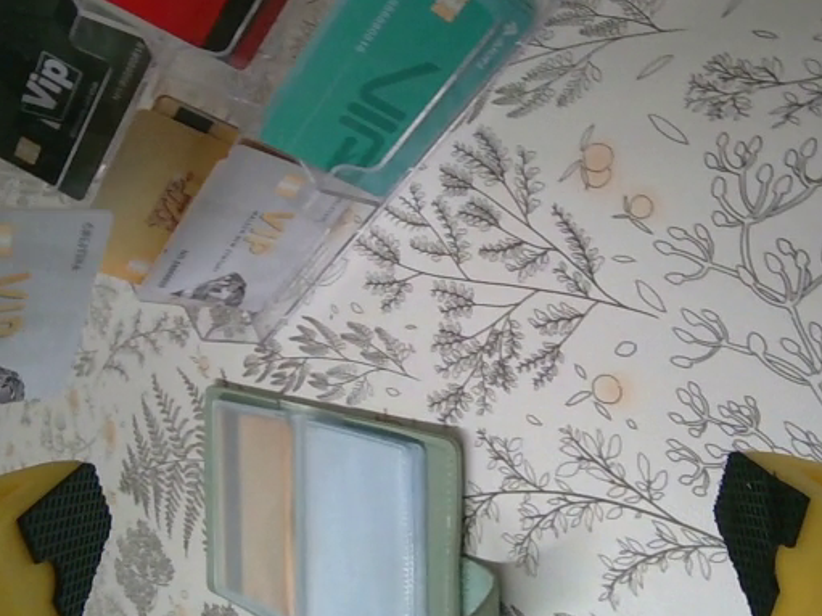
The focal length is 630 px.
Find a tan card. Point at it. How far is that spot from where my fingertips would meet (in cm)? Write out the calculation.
Where the fingertips would meet: at (411, 486), depth ≈ 9.3 cm
Tan card: at (168, 184), depth ≈ 23.9 cm
Ahead = object depth - fingertip depth = 23.9 - 9.3 = 14.6 cm
Right of the fingertips ≈ -9.1 cm
Down from the fingertips ≈ -6.0 cm
Total distance = √(ahead² + right² + down²) = √(14.6² + (-9.1)² + (-6.0)²) = 18.2 cm
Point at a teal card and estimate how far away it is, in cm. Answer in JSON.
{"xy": [393, 41], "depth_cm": 20.0}
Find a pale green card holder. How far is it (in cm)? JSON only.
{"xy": [327, 515], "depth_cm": 25.3}
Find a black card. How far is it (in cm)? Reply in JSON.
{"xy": [44, 79], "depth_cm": 23.8}
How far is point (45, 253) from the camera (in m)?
0.170
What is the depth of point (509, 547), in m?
0.208
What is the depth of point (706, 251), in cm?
16.9
